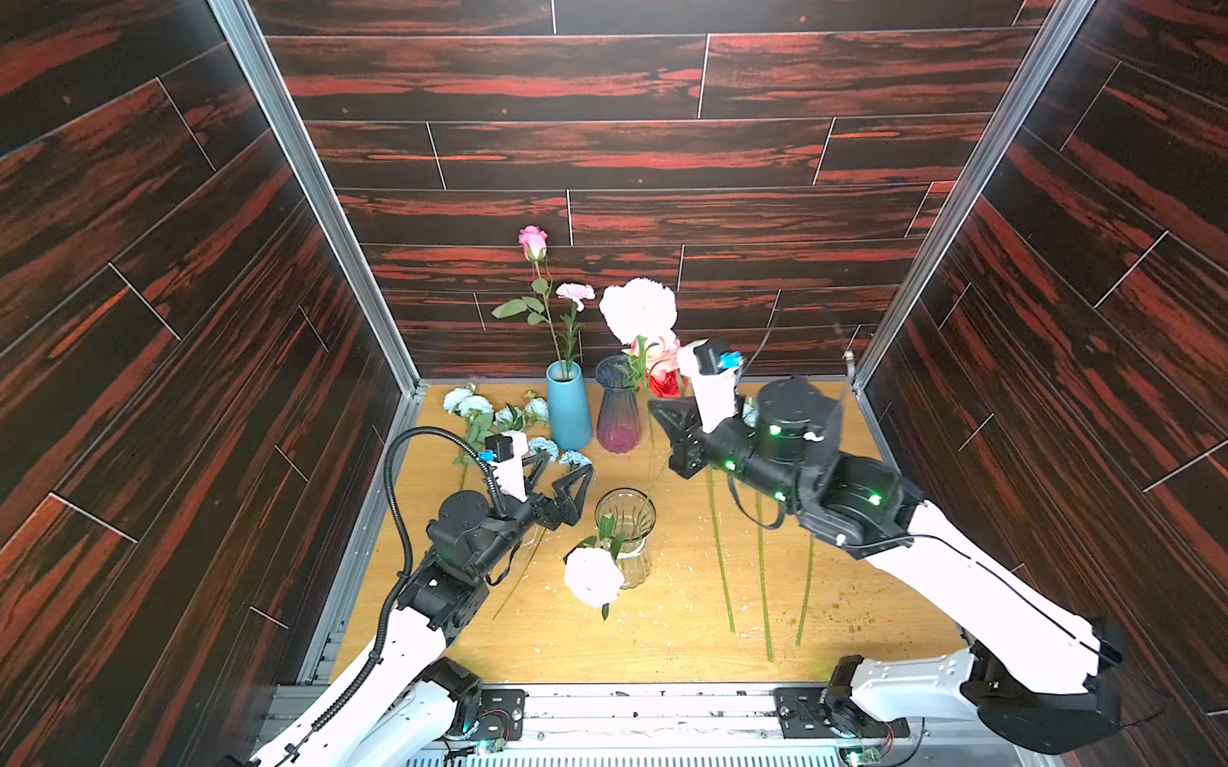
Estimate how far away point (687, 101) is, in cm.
75.3
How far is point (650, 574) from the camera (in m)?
0.896
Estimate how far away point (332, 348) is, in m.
0.929
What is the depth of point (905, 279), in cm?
101.1
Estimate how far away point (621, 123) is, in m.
0.783
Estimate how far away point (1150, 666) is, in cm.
58.7
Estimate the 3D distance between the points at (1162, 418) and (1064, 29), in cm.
57.8
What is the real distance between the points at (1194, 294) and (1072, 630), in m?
0.447
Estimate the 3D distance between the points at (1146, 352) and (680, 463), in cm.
60.9
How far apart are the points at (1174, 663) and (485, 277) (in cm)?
120.4
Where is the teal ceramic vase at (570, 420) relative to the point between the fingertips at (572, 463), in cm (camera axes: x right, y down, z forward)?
-2.9, -6.9, 29.4
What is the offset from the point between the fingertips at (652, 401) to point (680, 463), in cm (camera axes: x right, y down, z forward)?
2.5, 7.1, -7.3
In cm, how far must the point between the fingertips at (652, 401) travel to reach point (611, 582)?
22.0
